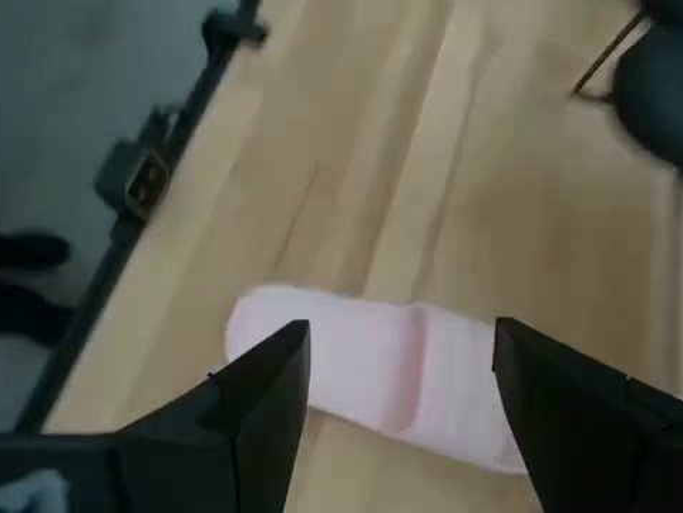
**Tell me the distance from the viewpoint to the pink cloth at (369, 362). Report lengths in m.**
Maybe 0.322 m.

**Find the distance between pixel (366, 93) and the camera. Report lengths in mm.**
Pixel (366, 93) sits about 439 mm away.

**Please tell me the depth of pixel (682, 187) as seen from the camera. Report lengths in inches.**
9.8 in from the camera.

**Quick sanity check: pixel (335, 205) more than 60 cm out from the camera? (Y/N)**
N.

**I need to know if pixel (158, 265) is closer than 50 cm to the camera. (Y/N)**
Y.

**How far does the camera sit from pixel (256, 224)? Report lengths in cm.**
I'd say 39.0 cm.

